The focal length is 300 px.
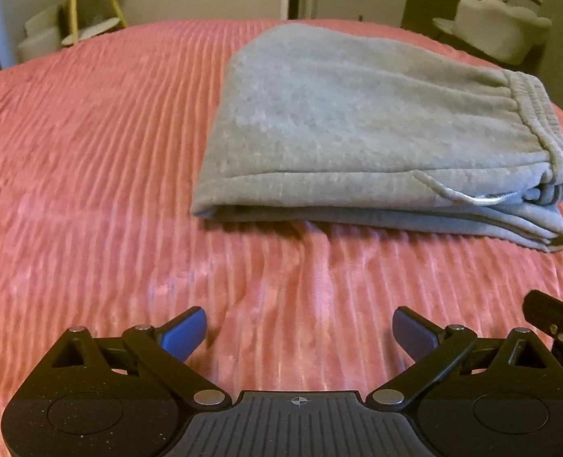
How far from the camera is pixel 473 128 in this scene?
0.212 meters

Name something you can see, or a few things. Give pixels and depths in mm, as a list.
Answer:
- pink ribbed bedspread (94, 150): 262 mm

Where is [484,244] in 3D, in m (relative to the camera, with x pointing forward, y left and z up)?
(0.214, -0.173, -0.013)

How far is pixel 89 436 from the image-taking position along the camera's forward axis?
4.3cm

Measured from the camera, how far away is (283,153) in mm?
201

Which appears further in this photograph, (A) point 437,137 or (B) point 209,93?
(B) point 209,93

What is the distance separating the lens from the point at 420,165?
186mm

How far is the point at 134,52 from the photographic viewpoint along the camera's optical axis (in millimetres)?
354

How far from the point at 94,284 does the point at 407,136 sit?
0.259 meters

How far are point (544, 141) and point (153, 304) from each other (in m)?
0.351

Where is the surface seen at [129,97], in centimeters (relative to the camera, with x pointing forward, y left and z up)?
(30.5, 18.5, 15.7)

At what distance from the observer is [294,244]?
0.704ft

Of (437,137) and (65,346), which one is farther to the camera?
(437,137)

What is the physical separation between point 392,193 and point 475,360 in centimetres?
13.0

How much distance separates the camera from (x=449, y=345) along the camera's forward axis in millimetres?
75

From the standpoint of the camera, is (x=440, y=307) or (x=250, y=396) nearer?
(x=250, y=396)

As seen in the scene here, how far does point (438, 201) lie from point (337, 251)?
79mm

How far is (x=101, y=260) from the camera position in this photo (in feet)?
0.647
